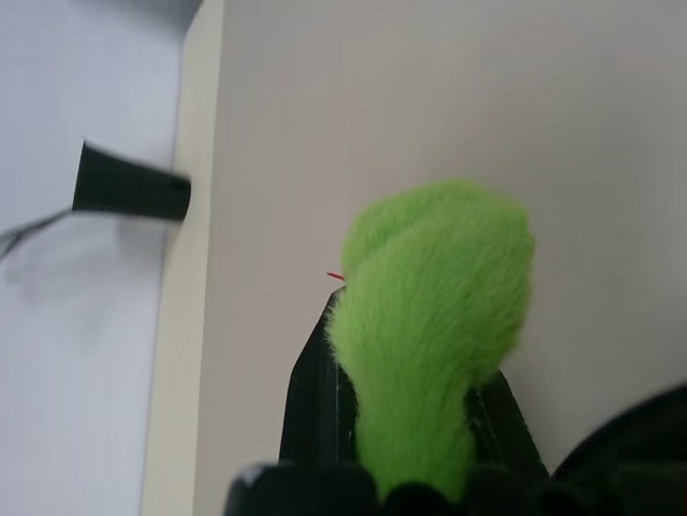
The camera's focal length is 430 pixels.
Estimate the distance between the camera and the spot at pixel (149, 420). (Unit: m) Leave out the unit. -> 0.576
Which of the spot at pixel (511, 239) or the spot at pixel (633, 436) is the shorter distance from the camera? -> spot at pixel (511, 239)
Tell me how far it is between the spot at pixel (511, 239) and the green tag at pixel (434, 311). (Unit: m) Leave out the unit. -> 0.019
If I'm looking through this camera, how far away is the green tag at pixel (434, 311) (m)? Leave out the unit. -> 0.059
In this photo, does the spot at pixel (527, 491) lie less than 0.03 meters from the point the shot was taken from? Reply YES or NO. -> NO
